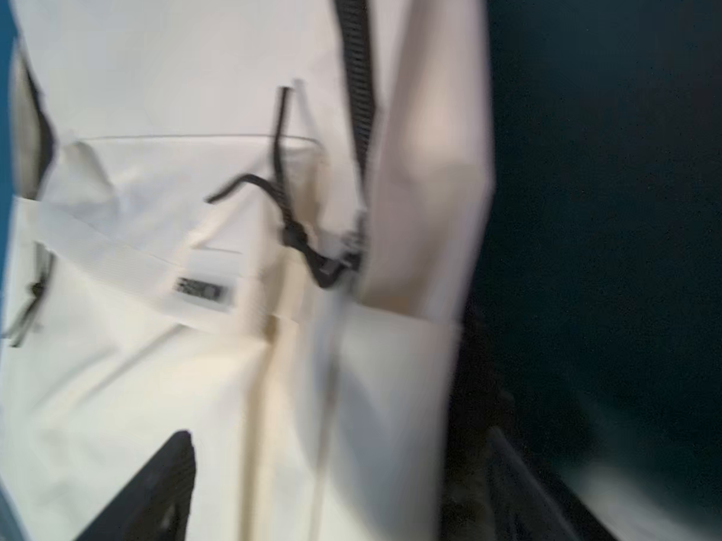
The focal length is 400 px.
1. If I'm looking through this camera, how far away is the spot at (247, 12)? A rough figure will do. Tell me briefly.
Roughly 14 centimeters.
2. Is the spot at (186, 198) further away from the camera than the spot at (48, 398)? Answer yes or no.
no
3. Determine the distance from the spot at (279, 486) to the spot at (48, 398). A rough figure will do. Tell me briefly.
Close to 23 centimeters.
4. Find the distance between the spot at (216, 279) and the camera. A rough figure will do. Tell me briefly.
Estimated at 15 centimeters.
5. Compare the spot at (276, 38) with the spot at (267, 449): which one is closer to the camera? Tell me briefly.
It's the spot at (276, 38).
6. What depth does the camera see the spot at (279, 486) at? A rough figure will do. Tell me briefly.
It's about 15 centimeters away.
